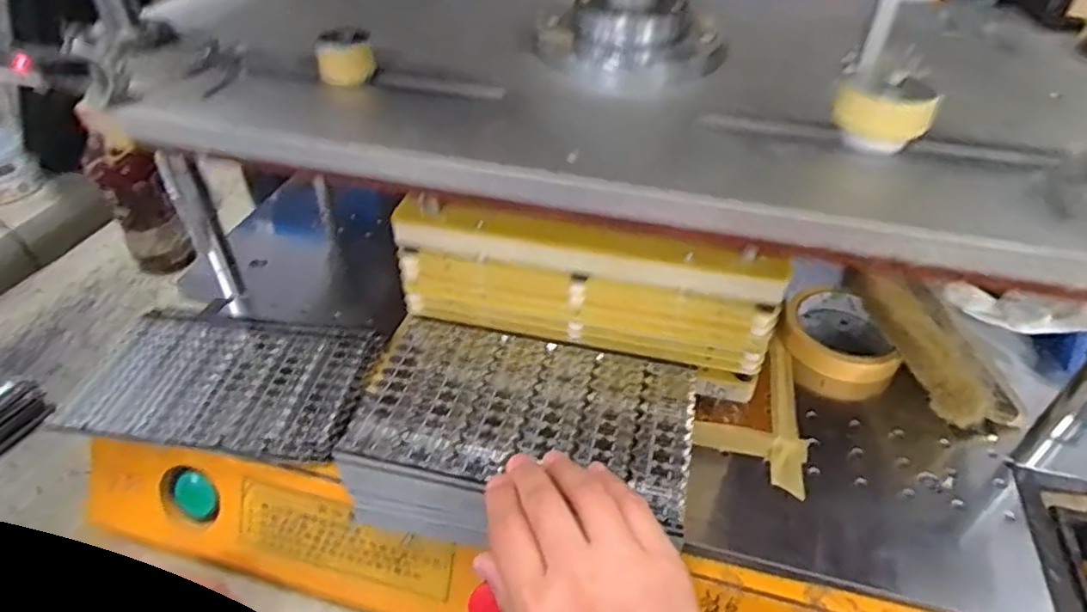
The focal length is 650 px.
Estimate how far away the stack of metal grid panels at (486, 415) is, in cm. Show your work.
Opposite edges: (334, 445), (685, 509)
True size ≈ 22.5 cm
Apparent size = √((685 − 334)² + (509 − 445)²) = 357 px
Depth = focal length × true size / apparent size = 650 × 22.5 / 357 = 41.0 cm
